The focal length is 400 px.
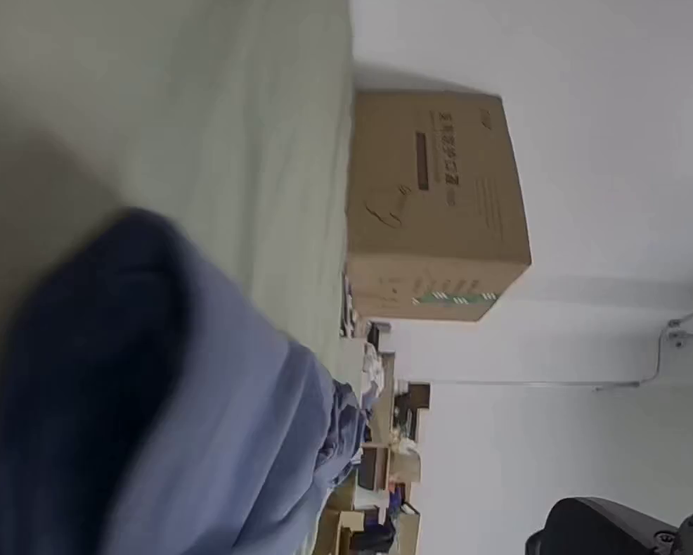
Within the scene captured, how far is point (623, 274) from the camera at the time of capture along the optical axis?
2415mm

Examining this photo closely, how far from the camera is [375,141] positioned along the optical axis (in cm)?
110.3

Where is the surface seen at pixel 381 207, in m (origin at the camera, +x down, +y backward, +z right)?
(-0.180, -1.018, 0.090)

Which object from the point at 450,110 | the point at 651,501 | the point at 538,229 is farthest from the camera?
the point at 651,501

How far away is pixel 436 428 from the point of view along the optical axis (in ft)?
11.004

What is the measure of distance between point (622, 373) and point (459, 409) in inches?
66.80

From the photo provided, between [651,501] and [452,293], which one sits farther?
[651,501]

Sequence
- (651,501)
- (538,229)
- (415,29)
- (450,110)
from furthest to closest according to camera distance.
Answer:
1. (651,501)
2. (538,229)
3. (450,110)
4. (415,29)

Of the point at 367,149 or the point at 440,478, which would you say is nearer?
the point at 367,149

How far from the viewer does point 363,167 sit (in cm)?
106.8

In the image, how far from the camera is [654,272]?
7.581 ft

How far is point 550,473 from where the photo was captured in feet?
10.385

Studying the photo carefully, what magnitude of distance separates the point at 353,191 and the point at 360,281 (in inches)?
10.11

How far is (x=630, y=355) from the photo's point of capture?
10.599ft

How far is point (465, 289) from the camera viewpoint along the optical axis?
1154 mm

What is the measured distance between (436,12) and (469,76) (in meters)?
0.265

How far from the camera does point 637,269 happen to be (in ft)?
7.526

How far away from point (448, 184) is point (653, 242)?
175.4 centimetres

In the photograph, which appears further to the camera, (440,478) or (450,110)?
(440,478)

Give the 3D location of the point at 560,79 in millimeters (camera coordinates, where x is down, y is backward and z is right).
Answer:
(-639, -1067, 684)

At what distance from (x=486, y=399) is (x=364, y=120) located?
3.052 meters

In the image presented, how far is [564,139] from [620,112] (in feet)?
0.821

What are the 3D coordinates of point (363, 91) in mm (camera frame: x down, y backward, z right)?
(-590, -1187, 58)
